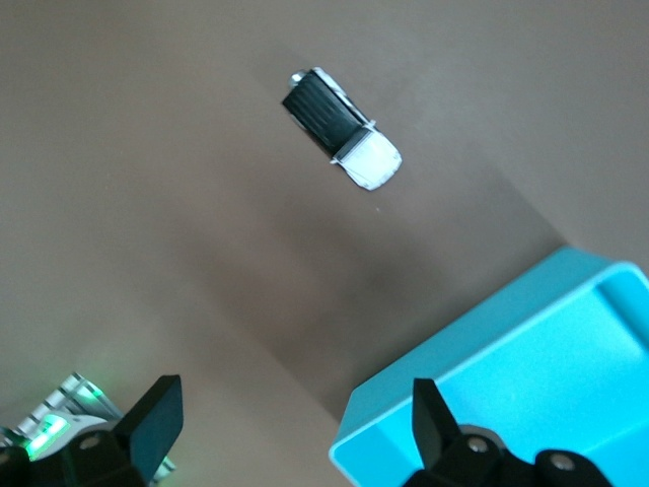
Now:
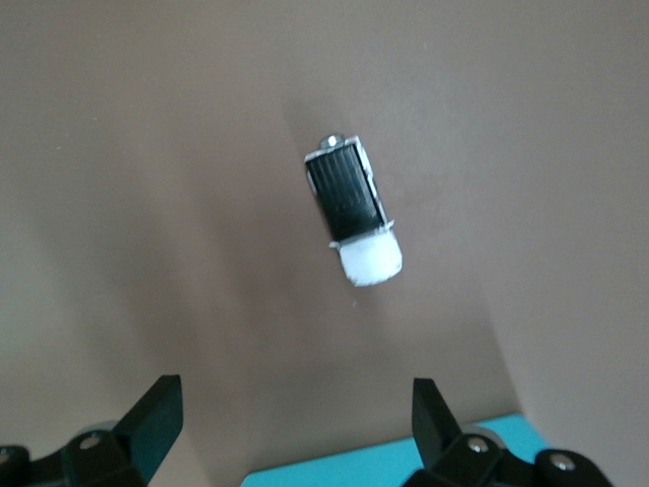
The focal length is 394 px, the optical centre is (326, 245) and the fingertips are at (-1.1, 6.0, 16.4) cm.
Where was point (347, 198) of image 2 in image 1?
[325, 115]
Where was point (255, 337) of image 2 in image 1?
[310, 271]
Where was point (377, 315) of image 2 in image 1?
[401, 210]
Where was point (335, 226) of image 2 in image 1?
[327, 144]
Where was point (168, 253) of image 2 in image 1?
[216, 231]
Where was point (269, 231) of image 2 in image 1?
[283, 177]
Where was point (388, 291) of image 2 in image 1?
[400, 184]
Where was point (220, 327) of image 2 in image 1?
[280, 274]
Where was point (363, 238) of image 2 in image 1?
[356, 145]
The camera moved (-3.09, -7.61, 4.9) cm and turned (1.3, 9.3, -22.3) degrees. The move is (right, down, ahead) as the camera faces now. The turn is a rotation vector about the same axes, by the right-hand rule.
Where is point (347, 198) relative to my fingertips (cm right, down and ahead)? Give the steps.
In image 1: (325, 115)
Lens distortion: small
With the camera's turn undone = (325, 115) rotated by (-1.3, -9.3, 22.3) degrees = (310, 121)
Shift in y = 121 - 198 = -77 px
Pixels from centre = 121 - 245 = -124 px
Depth = (focal length * move down - pixels from centre * move ahead) / shift = (394 * (-7.61) - (-124) * 4.9) / (-77) = (-2998.34 - (-607.6)) / (-77) = -2390.74 / (-77) = 31.0 cm
Right of the camera = (x - centre x) * depth / focal length = (347 - 326) * 31.0 / 394 = 1.7 cm
Down from the camera = (y - centre y) * depth / focal length = (198 - 245) * 31.0 / 394 = -3.7 cm
Offset = (right, down, depth) - fingertips = (1.7, -3.7, 31.0) - (-1.1, 6.0, 16.4) = (2.8, -9.7, 14.6) cm
Between the fingers? no
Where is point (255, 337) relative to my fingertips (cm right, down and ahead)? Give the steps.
In image 1: (310, 271)
Lens distortion: small
With the camera's turn undone = (310, 271) rotated by (-1.3, -9.3, 22.3) degrees = (236, 260)
Shift in y = 260 - 337 = -77 px
Pixels from centre = 260 - 245 = 15 px
Depth = (focal length * move down - pixels from centre * move ahead) / shift = (394 * (-7.61) - 15 * 4.9) / (-77) = (-2998.34 - 73.5) / (-77) = -3071.84 / (-77) = 39.9 cm
Right of the camera = (x - centre x) * depth / focal length = (255 - 326) * 39.9 / 394 = -7.2 cm
Down from the camera = (y - centre y) * depth / focal length = (337 - 245) * 39.9 / 394 = 9.3 cm
Offset = (right, down, depth) - fingertips = (-7.2, 9.3, 39.9) - (-1.1, 6.0, 16.4) = (-6.1, 3.3, 23.5) cm
Between the fingers? no
